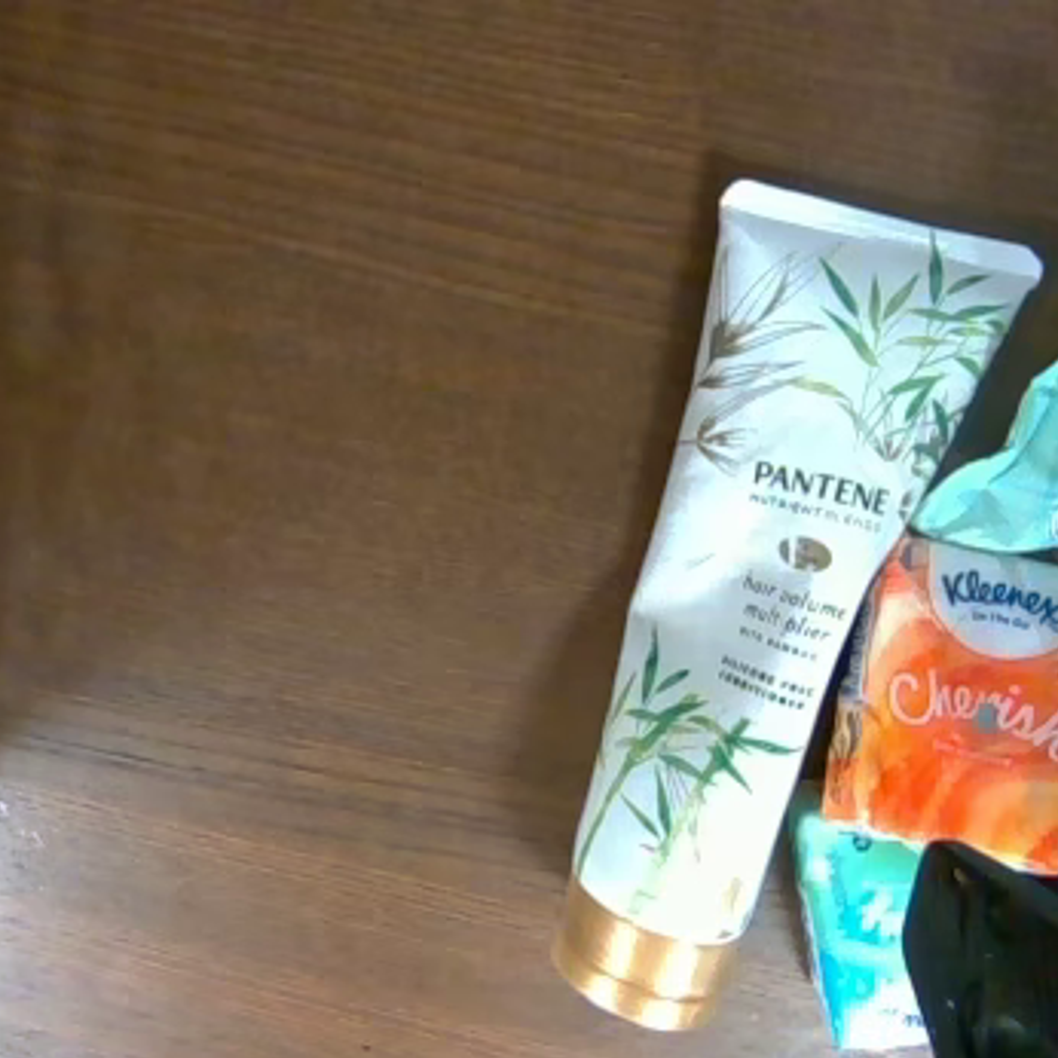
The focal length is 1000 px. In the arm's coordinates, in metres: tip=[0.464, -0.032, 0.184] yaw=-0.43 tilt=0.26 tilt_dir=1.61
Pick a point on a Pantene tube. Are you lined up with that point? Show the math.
Pantene tube: at (860, 301)
Going straight down, the gripper lands at: (503, 526)
Gap right in the image ≈ 0.084 m
Gap up in the image ≈ 0.063 m
Image right, in the arm's axes = (cos(yaw), sin(yaw)) = (cos(-0.43), sin(-0.43)) = (0.909, -0.417)
Image up, in the arm's axes = (-sin(yaw), cos(yaw)) = (0.417, 0.909)
Move = gap right × image right + gap up × image up = 0.084 × (0.909, -0.417) + 0.063 × (0.417, 0.909) = (0.103, 0.022) m
New position = tip + move = (0.464, -0.032) + (0.103, 0.022) = (0.567, -0.010) m
Distance to move = √(0.103² + 0.022²) = 0.105 m
Lined up (within 0.02 m)? 0.105 ≥ 0.02, so no
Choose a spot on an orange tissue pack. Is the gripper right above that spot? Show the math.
Orange tissue pack: at (983, 628)
Going straight down, the gripper lands at: (503, 526)
Gap right in the image ≈ 0.119 m
Gap up in the image ≈ -0.015 m
Image right, in the arm's axes = (cos(yaw), sin(yaw)) = (cos(-0.43), sin(-0.43)) = (0.909, -0.417)
Image up, in the arm's axes = (-sin(yaw), cos(yaw)) = (0.417, 0.909)
Move = gap right × image right + gap up × image up = 0.119 × (0.909, -0.417) + (-0.015) × (0.417, 0.909) = (0.102, -0.063) m
New position = tip + move = (0.464, -0.032) + (0.102, -0.063) = (0.566, -0.095) m
Distance to move = √(0.102² + (-0.063)²) = 0.120 m
Lined up (within 0.02 m)? 0.120 ≥ 0.02, so no
